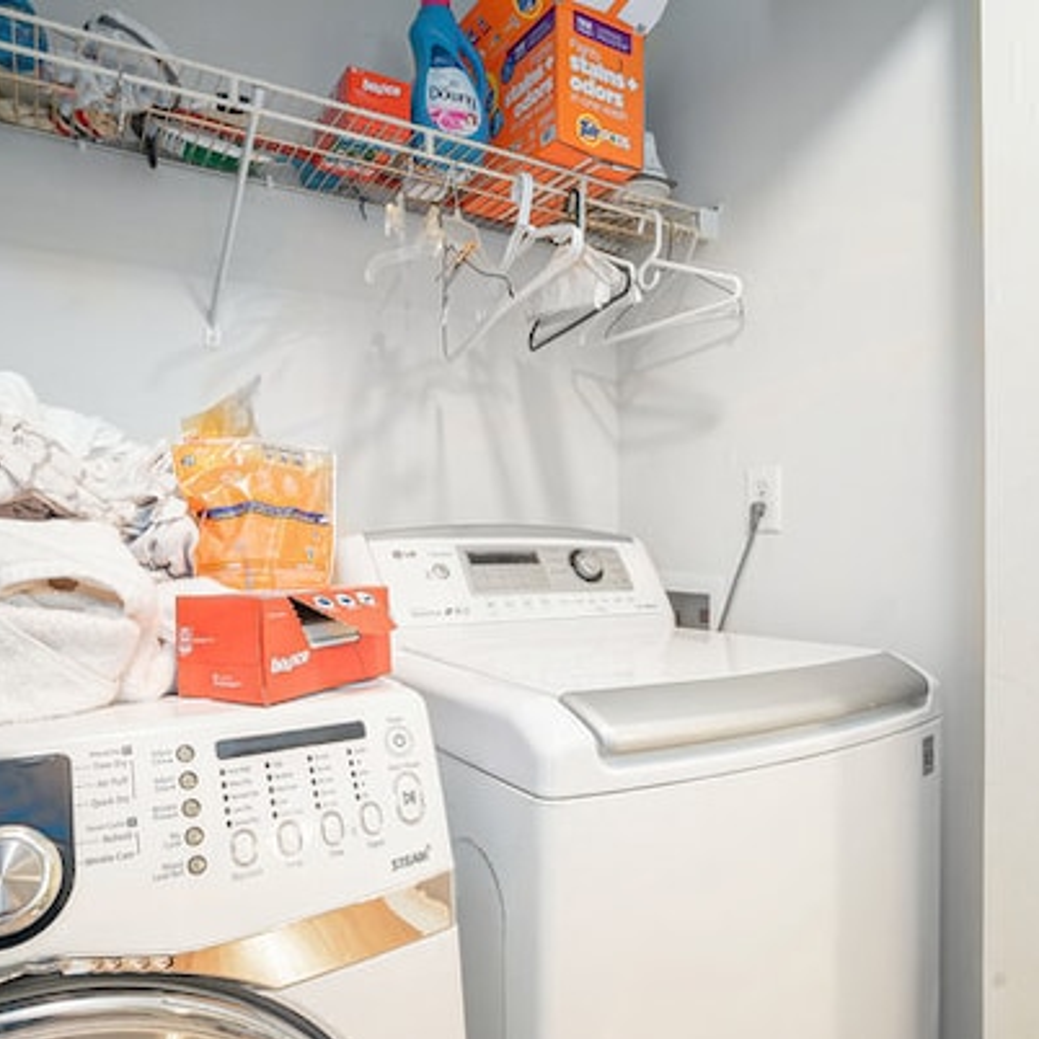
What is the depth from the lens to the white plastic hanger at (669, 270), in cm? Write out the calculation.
Edges: (601, 334), (745, 312)
Actual size across the view ~ 30.1 cm
Size in pixels = sqrt((745 - 601)**2 + (334 - 312)**2) = 146 px
Focal length ~ 750 px
Distance from the camera = focal length * actual size / size in pixels = 750 * 30.1 / 146 = 154.6 cm
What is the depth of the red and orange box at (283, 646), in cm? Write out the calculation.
Edges: (175, 652), (392, 642)
Actual size across the view ~ 20.7 cm
Size in pixels = sqrt((392 - 175)**2 + (652 - 642)**2) = 217 px
Distance from the camera = focal length * actual size / size in pixels = 750 * 20.7 / 217 = 71.5 cm
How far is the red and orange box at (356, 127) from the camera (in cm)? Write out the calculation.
Edges: (376, 72), (329, 189)
Actual size across the view ~ 21.4 cm
Size in pixels = sqrt((376 - 329)**2 + (189 - 72)**2) = 126 px
Distance from the camera = focal length * actual size / size in pixels = 750 * 21.4 / 126 = 127.4 cm
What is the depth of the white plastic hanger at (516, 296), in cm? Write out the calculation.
Edges: (438, 316), (585, 194)
Actual size across the view ~ 32.0 cm
Size in pixels = sqrt((585 - 438)**2 + (316 - 194)**2) = 191 px
Distance from the camera = focal length * actual size / size in pixels = 750 * 32.0 / 191 = 125.7 cm
